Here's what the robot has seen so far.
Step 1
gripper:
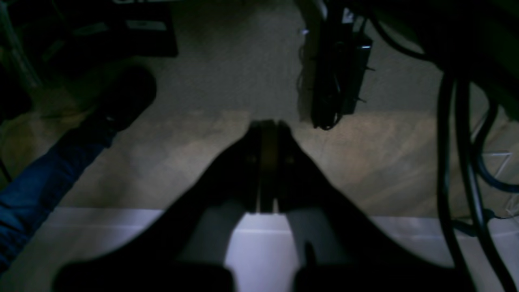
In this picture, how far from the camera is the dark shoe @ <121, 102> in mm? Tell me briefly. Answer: Its depth is about 685 mm.
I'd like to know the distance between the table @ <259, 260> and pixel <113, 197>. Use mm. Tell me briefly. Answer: I'd say 855 mm.
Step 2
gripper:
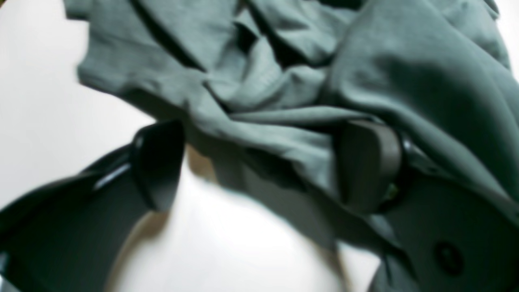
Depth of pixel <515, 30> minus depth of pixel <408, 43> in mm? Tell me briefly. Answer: Looks like 99 mm.
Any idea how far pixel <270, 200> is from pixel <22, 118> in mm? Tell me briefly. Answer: Around 174 mm, point to point.
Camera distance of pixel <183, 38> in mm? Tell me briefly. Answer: About 126 mm.
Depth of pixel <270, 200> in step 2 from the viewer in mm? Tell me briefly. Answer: I'd say 130 mm.
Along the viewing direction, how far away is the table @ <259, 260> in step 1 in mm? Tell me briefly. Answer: The camera is 1079 mm from the table @ <259, 260> in step 1.
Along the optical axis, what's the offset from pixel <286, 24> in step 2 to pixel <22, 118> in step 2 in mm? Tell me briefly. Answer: The gap is 28 mm.
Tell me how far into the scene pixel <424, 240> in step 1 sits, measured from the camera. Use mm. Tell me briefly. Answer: I'd estimate 1096 mm.
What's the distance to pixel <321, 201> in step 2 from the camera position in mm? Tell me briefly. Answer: It's about 130 mm away.
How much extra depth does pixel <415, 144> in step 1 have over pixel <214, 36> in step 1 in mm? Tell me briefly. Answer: Approximately 209 mm.
